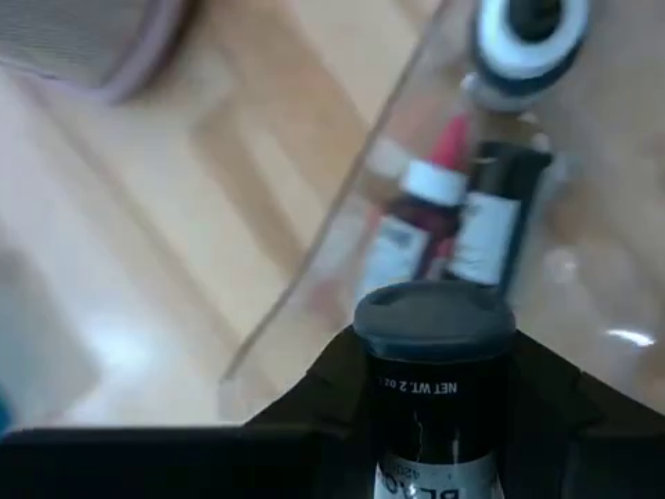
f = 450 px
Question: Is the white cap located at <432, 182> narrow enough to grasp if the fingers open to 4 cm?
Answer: yes

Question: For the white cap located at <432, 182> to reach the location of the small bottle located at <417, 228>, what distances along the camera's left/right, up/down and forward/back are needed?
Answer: 0.7 cm to the left / 2.1 cm down / 0.5 cm forward

